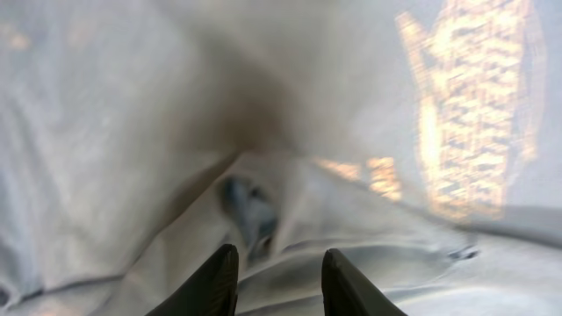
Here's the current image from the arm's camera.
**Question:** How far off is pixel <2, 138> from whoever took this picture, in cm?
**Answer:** Around 13.9cm

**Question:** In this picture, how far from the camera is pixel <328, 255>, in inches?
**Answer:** Around 3.4in

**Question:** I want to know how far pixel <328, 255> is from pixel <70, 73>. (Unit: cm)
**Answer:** Around 14.0cm

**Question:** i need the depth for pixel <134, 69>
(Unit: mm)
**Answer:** Around 131mm

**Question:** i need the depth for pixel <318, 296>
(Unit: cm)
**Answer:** Around 15.1cm

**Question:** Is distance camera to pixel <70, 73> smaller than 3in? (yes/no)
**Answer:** No

